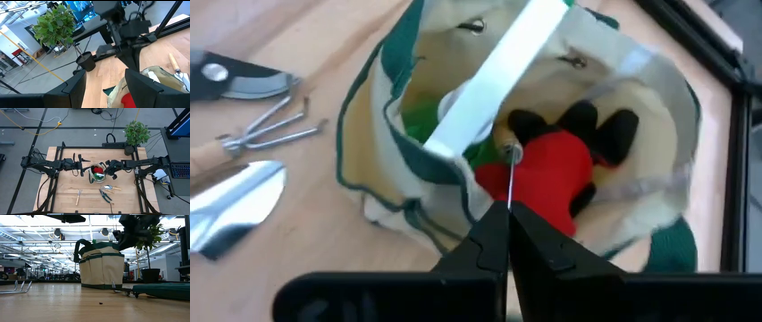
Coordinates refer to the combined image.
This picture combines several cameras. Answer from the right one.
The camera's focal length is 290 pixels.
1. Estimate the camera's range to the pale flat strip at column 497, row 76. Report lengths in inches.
4.4
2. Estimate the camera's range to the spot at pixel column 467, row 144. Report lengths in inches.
4.3
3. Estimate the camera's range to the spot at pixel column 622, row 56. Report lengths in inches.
7.1
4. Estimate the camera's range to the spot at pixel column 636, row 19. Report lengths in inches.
18.0
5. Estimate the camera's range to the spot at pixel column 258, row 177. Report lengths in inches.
7.7
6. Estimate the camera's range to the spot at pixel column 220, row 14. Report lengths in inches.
8.5
